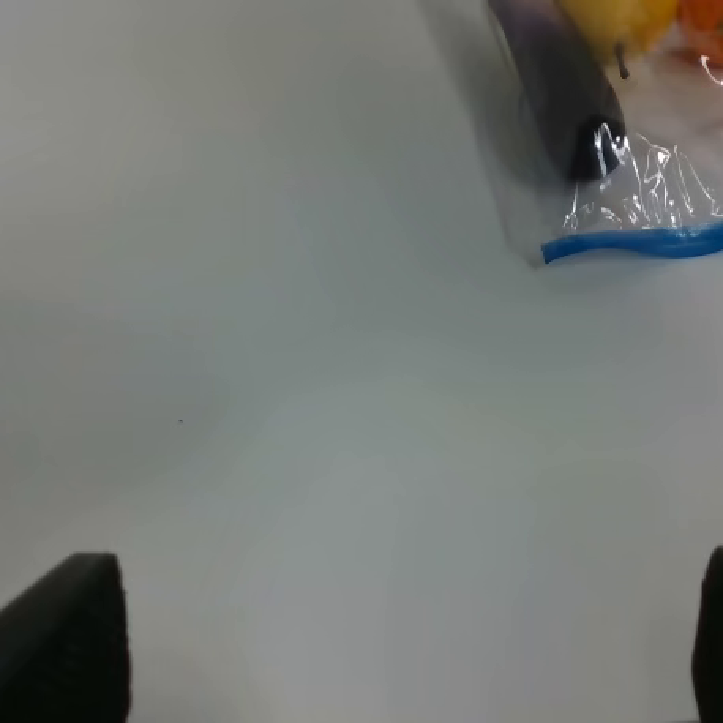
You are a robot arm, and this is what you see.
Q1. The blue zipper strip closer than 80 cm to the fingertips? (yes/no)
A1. Yes.

